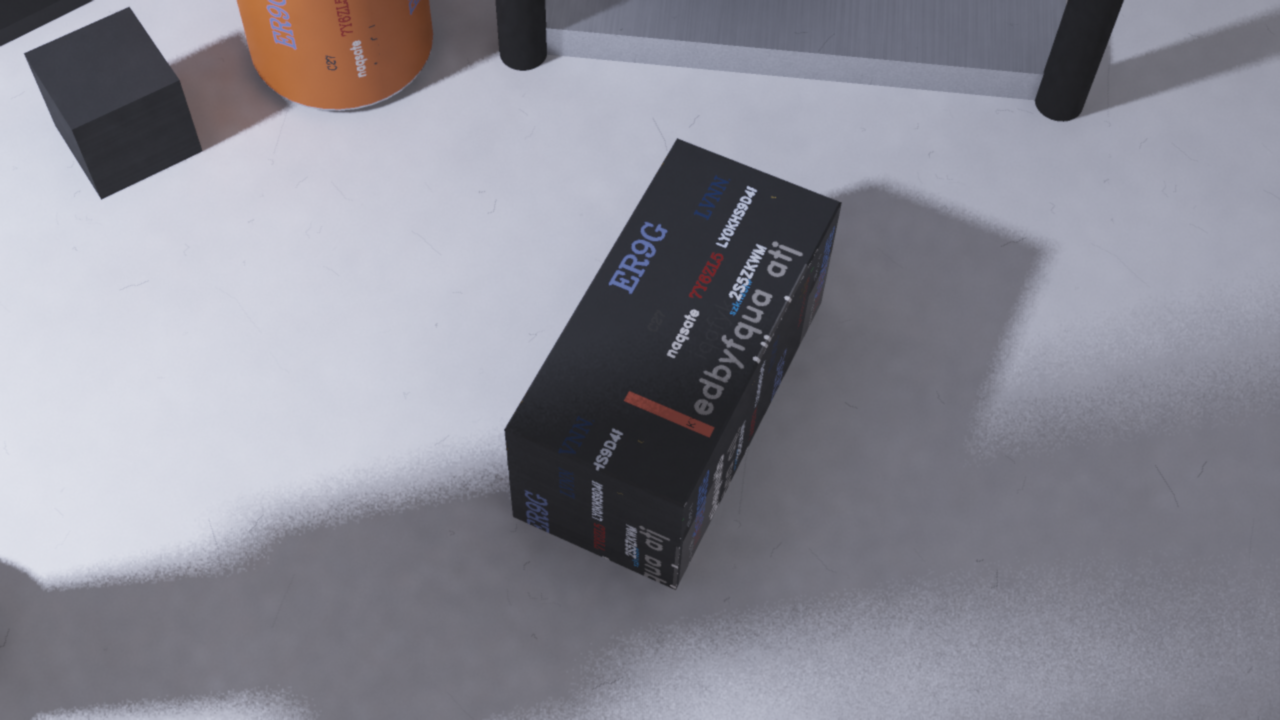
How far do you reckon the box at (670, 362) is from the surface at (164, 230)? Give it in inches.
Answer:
8.7 inches
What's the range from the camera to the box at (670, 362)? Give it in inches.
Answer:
21.7 inches
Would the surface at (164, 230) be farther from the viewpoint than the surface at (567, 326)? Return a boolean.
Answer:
True
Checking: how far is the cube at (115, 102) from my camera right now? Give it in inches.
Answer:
24.8 inches
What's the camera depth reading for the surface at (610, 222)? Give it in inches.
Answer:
26.0 inches
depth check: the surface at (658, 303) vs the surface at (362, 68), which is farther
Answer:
The surface at (362, 68)
